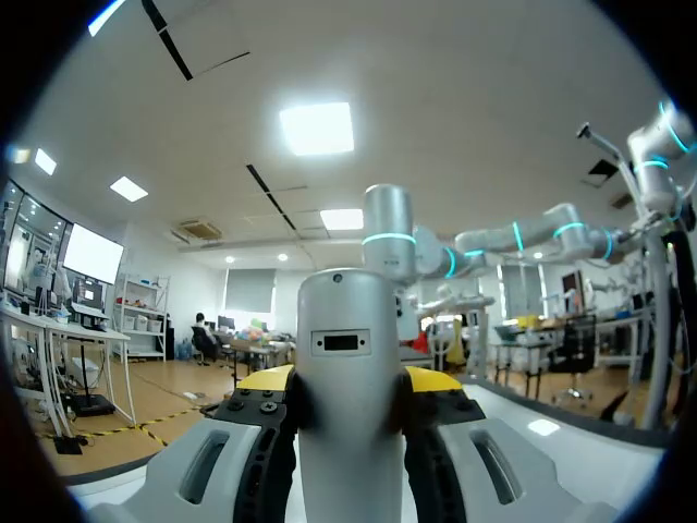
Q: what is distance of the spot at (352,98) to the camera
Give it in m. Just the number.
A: 1.51
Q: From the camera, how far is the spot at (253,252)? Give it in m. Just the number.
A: 4.54
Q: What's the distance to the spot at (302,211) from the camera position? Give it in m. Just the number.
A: 3.33
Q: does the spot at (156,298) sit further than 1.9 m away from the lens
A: Yes.
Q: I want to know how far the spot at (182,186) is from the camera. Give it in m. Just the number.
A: 2.33
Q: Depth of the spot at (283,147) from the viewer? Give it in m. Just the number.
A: 2.03
